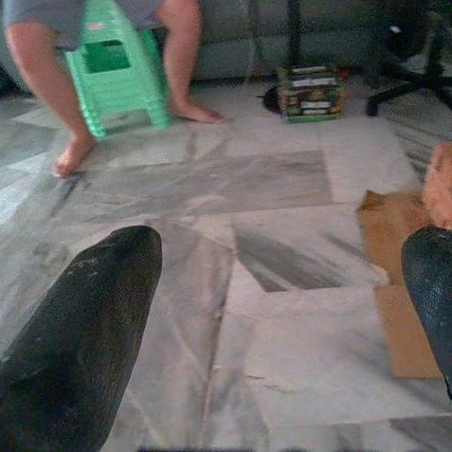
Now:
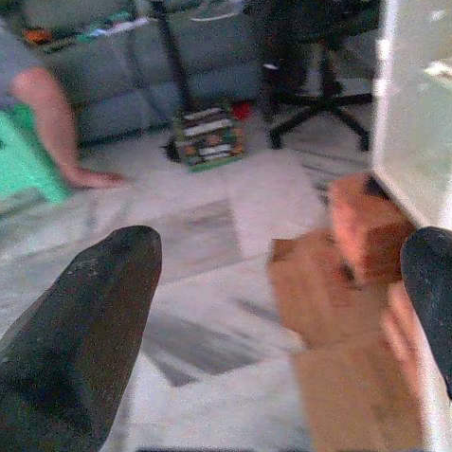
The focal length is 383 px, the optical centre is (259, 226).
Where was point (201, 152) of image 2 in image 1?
[302, 104]
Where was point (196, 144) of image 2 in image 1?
[300, 96]
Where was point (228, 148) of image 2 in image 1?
[328, 106]
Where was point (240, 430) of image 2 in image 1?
[324, 336]
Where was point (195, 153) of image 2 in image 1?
[297, 105]
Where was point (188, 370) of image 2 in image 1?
[279, 281]
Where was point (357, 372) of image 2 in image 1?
hidden
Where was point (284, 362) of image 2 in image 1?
[368, 291]
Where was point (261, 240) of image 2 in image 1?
[351, 190]
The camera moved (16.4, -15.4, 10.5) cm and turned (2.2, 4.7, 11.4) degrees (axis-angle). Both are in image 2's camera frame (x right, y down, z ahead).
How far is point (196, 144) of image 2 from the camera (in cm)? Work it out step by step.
In image 1: (300, 96)
Lens distortion: small
With the camera's turn undone = (300, 96) rotated by (-2.2, -4.7, -11.4) degrees = (244, 110)
Shift in x = 244 - 196 = 48 px
Pixels from centre = 244 - 259 = -15 px
Depth = (focal length * move right - pixels from centre * move ahead) / shift = (383 * 16.4 - (-15) * 10.5) / 48 = (6281.2 - (-157.5)) / 48 = 6438.7 / 48 = 134.1 cm
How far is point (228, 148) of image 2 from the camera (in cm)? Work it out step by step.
In image 1: (328, 106)
Lens distortion: small
With the camera's turn undone = (328, 106) rotated by (-2.2, -4.7, -11.4) degrees = (273, 115)
Shift in x = 273 - 228 = 45 px
Pixels from centre = 273 - 259 = 14 px
Depth = (focal length * move right - pixels from centre * move ahead) / shift = (383 * 16.4 - 14 * 10.5) / 45 = (6281.2 - 147) / 45 = 6134.2 / 45 = 136.3 cm
